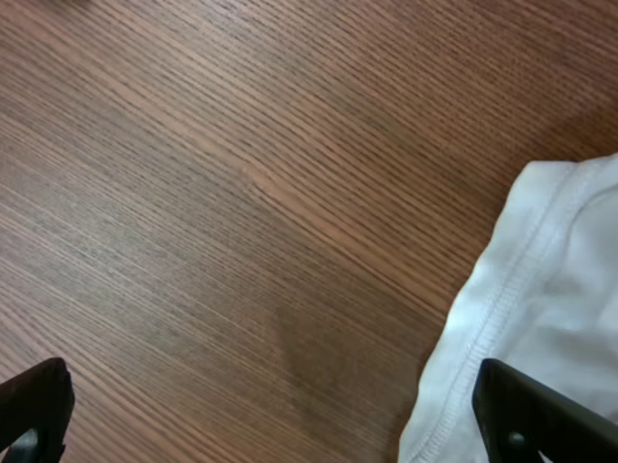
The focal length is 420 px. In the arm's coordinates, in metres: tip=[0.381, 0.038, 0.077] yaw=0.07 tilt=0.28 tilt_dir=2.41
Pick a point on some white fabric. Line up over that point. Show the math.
White fabric: pixel (568, 309)
Going straight down, the gripper lands at: (315, 261)
Error right in the image: about 0.097 m
Error up in the image: about -0.009 m
Image right, in the arm's axes = (cos(yaw), sin(yaw)) = (cos(0.07), sin(0.07)) = (0.998, 0.070)
Image up, in the arm's axes = (-sin(yaw), cos(yaw)) = (-0.070, 0.998)
Move = error right * image right + error up * image up = 0.097 * (0.998, 0.070) + (-0.009) * (-0.070, 0.998) = (0.097, -0.002) m
New position = tip + move = (0.381, 0.038) + (0.097, -0.002) = (0.478, 0.036) m
Distance to move = sqrt(0.097^2 + (-0.002)^2) = 0.097 m
Already lined up (within 0.02 m)? 0.097 >= 0.02, so no
